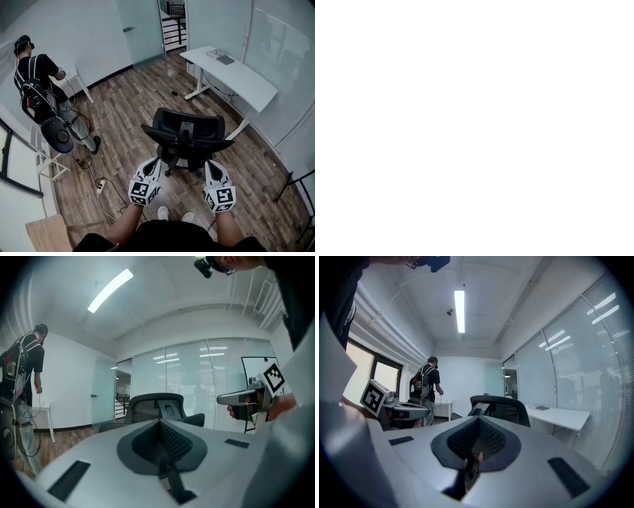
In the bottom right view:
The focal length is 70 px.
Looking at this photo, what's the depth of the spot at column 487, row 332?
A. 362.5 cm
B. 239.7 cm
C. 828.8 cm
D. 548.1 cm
B.
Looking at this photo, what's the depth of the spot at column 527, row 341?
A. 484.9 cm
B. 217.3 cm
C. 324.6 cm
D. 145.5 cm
D.
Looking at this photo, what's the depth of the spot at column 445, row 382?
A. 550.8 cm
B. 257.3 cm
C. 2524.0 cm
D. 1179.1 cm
B.
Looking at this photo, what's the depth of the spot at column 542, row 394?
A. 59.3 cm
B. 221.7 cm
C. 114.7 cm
C.
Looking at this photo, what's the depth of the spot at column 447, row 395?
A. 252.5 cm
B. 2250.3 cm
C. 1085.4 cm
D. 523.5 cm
A.
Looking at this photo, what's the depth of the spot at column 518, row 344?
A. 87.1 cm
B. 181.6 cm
B.
